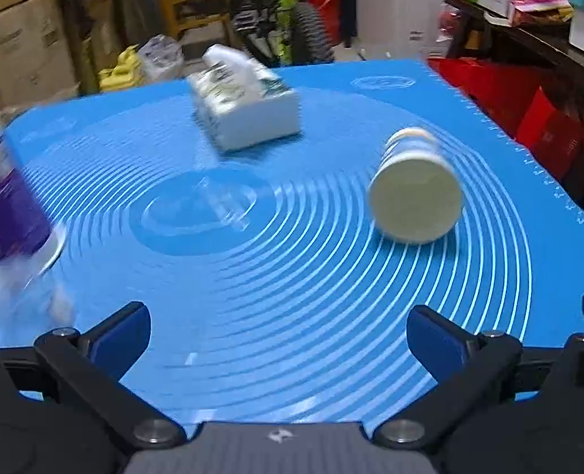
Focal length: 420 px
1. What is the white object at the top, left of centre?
It is a white tissue box with a tissue sticking out of the top.
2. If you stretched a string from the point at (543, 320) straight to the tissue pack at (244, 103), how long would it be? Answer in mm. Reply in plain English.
Straight-line distance, the point at (543, 320) to the tissue pack at (244, 103): 324 mm.
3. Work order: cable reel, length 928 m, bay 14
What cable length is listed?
The listed cable length is 928 m.
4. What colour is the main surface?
Blue
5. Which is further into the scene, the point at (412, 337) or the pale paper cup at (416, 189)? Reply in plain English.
Comparing the point at (412, 337) with the pale paper cup at (416, 189), the object at greater depth is the pale paper cup at (416, 189).
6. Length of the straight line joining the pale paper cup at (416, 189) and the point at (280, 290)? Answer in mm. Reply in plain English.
Going straight from the pale paper cup at (416, 189) to the point at (280, 290) covers 114 mm.
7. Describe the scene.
A gripper with two dark fingers reaches over a table with a pattern of pale curved lines. A few items stand on the table, including a pale cup lying on its side and a tissue box. Blurry clutter fills the background.
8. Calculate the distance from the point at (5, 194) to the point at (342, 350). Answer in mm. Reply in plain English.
distance from the point at (5, 194) to the point at (342, 350) is roughly 257 mm
